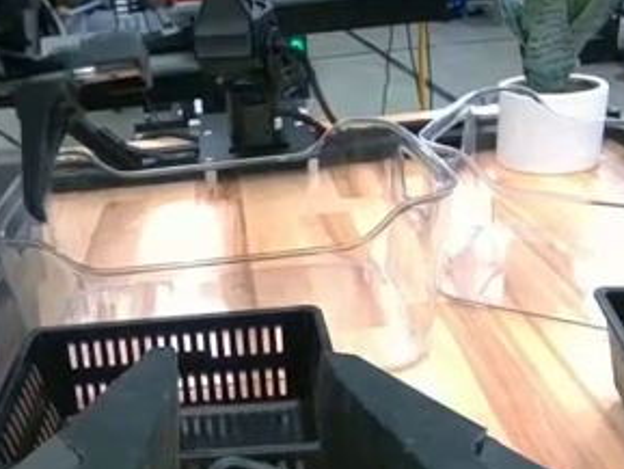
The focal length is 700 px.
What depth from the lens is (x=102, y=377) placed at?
0.363 m

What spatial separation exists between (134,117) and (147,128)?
88mm

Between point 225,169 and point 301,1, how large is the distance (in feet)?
1.289

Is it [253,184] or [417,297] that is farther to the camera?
[253,184]

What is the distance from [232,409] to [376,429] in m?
0.297

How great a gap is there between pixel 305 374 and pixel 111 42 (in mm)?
214

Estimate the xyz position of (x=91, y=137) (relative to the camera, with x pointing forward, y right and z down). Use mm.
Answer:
(748, -244, -108)

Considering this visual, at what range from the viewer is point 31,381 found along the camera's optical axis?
0.337 m

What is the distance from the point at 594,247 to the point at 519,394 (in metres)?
0.203

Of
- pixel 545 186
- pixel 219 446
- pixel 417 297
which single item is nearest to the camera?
pixel 219 446

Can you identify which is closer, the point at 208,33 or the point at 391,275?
the point at 391,275

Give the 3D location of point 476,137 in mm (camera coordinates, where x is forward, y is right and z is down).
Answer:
(755, 162, -99)

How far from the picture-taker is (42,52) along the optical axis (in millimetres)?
386

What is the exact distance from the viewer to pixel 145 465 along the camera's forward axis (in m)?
0.068

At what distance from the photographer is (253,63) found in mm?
703

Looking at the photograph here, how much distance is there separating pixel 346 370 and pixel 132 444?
36 millimetres

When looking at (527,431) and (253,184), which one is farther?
(253,184)

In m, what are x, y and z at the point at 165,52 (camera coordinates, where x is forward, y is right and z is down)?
(1.029, -0.221, -0.271)

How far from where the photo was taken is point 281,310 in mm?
356

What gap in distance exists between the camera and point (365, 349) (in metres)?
0.436

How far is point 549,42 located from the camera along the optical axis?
0.661 metres

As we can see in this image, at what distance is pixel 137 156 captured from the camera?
760 millimetres

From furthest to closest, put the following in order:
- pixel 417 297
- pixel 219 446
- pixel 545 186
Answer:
pixel 545 186
pixel 417 297
pixel 219 446
